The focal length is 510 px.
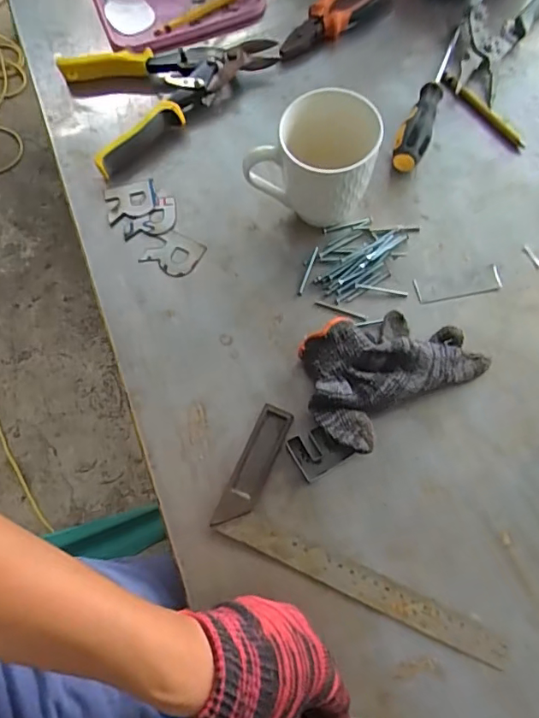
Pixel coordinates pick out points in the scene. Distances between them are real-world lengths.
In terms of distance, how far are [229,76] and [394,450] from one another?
431 mm

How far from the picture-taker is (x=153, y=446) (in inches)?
17.77

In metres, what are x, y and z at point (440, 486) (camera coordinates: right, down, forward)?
(0.143, 0.107, 0.427)

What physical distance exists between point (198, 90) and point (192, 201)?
5.01 inches

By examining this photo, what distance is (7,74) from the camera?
5.035 ft

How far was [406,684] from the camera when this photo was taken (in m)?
0.39

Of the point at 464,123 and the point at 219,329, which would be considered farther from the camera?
the point at 464,123

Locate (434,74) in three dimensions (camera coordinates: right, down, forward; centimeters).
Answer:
(17.8, -30.7, 55.0)

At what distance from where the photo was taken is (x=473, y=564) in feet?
1.34

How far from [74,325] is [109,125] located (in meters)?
0.83

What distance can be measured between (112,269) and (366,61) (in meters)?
0.37

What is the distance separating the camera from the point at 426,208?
0.51m

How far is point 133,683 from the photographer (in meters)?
0.28

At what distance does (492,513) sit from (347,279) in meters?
0.24

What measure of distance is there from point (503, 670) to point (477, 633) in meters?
0.03

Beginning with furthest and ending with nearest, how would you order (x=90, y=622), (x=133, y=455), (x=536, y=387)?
(x=133, y=455) → (x=536, y=387) → (x=90, y=622)

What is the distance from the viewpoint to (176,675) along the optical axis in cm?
28.2

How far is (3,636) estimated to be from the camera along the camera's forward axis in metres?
0.27

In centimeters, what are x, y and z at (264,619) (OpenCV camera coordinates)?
(-0.3, 17.4, 34.1)

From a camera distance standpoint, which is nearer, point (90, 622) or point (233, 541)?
point (90, 622)

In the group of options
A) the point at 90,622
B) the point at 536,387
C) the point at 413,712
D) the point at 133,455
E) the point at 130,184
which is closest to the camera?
the point at 90,622

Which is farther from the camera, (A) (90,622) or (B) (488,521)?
(B) (488,521)

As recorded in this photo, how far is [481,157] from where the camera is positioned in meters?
0.53
